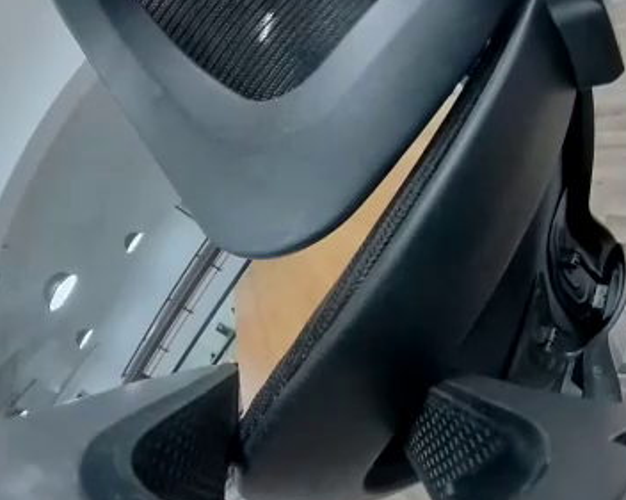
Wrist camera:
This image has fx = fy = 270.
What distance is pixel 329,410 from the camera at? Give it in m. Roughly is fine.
0.12
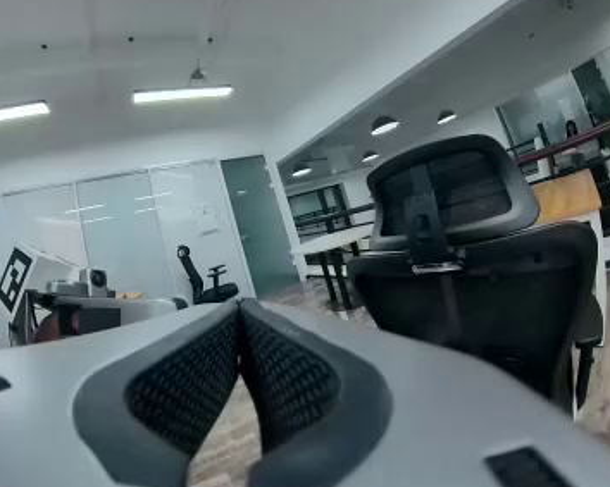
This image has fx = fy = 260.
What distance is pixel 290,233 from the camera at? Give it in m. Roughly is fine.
4.62
